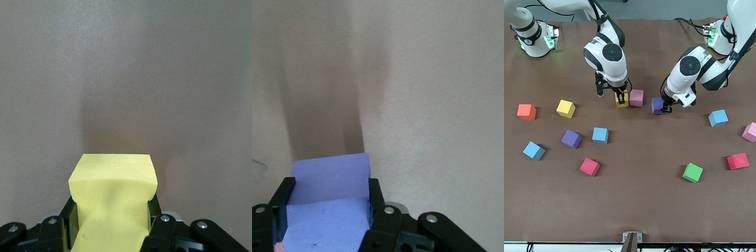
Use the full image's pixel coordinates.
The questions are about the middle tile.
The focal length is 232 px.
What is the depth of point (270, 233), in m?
0.09
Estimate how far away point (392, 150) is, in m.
0.21
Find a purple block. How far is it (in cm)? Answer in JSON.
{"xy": [327, 201], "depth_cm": 13.4}
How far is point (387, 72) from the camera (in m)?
0.19
